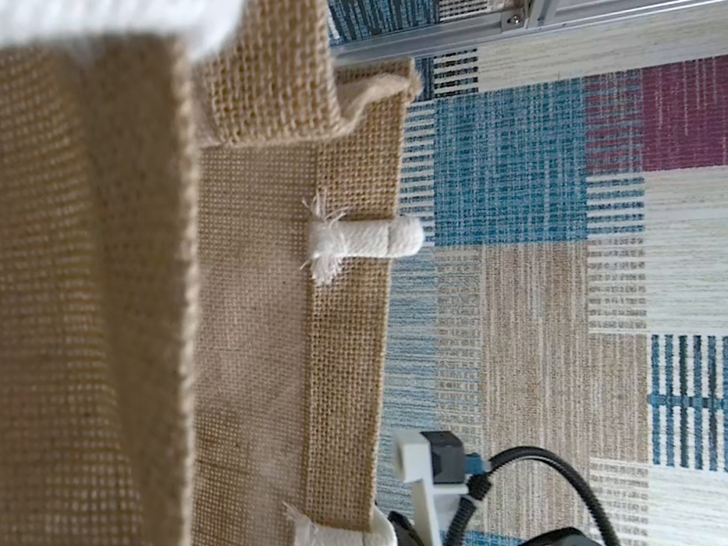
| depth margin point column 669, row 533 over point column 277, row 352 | 58.5 centimeters |
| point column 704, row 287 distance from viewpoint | 84.2 centimeters |
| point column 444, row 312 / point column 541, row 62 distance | 36.3 centimeters |
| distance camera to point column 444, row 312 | 88.0 centimeters |
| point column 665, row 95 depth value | 86.3 centimeters |
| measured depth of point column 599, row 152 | 86.9 centimeters |
